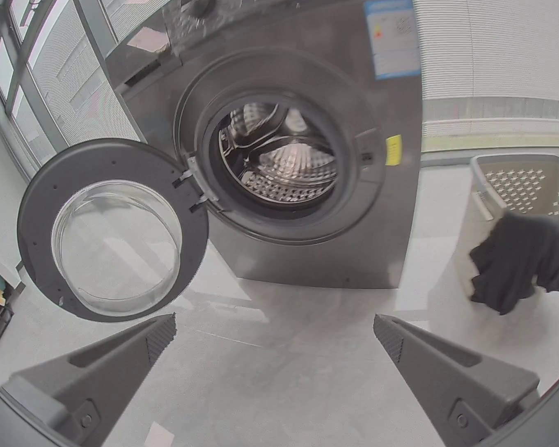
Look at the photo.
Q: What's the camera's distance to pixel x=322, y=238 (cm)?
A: roughly 53.4 centimeters
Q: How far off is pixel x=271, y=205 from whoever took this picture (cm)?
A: roughly 57.6 centimeters
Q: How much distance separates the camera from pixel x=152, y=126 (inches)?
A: roughly 16.3 inches
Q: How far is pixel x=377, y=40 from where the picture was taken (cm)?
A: roughly 21.6 centimeters
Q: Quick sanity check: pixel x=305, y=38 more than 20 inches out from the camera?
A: nope
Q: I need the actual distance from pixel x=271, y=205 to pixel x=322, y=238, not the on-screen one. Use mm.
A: roughly 160 millimeters
